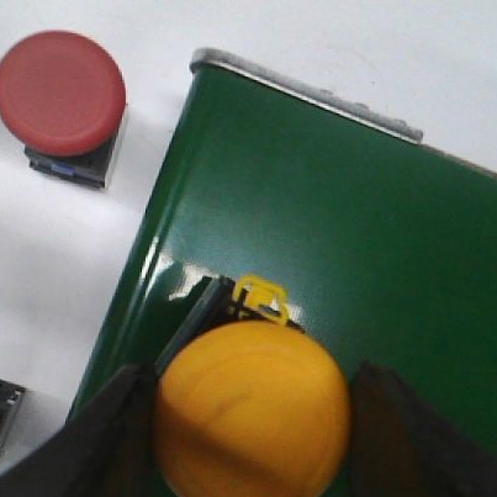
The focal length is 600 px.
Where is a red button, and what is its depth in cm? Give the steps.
Position in the image: (59, 85)
Edge pixels: (14, 47), (106, 138)
Span in the image = √((106 − 14)² + (138 − 47)²) = 129 px
Real span ≈ 3.7 cm
Distance = focal length × real span / span in the image = 600 × 3.7 / 129 = 17.2 cm
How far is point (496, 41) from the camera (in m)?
0.294
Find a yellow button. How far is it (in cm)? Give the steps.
Position in the image: (254, 413)
Edge pixels: (156, 423), (349, 423)
Span in the image = 349 − 156 = 193 px
Real span ≈ 4.0 cm
Distance = focal length × real span / span in the image = 600 × 4.0 / 193 = 12.4 cm
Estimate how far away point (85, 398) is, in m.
0.189
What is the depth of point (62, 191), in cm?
25.5
